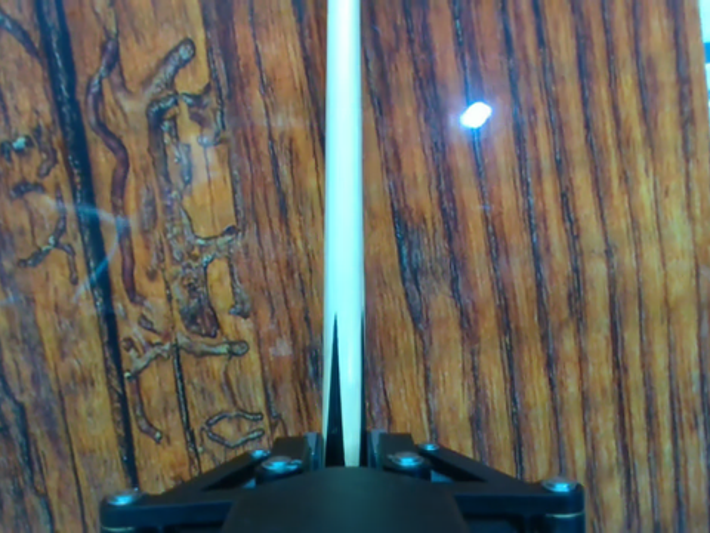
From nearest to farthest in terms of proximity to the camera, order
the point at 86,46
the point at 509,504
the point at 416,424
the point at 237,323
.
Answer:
the point at 509,504, the point at 86,46, the point at 237,323, the point at 416,424

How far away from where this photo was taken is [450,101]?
29.3 centimetres

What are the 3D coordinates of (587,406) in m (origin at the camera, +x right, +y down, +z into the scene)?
(0.116, 0.069, 0.334)

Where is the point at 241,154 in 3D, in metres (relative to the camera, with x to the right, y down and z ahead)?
(-0.048, -0.047, 0.281)

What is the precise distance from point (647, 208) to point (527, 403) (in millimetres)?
110

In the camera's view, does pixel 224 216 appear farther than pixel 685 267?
No

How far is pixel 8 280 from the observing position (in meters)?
0.274

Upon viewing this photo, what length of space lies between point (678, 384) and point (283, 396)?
0.200 m

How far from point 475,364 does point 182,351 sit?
136mm

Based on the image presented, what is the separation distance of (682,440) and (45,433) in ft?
1.011

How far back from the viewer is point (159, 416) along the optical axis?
0.970 feet

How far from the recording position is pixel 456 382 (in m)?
0.318

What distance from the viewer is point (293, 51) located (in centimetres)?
27.7

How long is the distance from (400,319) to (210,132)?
0.117 metres

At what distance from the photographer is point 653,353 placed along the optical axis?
0.335 m

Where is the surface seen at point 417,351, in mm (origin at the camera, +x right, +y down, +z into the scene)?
(29, 40, 312)

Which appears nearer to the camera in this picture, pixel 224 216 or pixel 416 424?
pixel 224 216

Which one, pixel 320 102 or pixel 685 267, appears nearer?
pixel 320 102

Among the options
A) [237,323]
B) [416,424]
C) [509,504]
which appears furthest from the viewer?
[416,424]

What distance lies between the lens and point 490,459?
329 mm

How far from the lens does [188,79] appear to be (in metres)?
0.272

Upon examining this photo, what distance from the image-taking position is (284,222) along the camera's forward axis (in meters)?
0.289

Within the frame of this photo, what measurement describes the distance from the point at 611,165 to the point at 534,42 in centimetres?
6.8
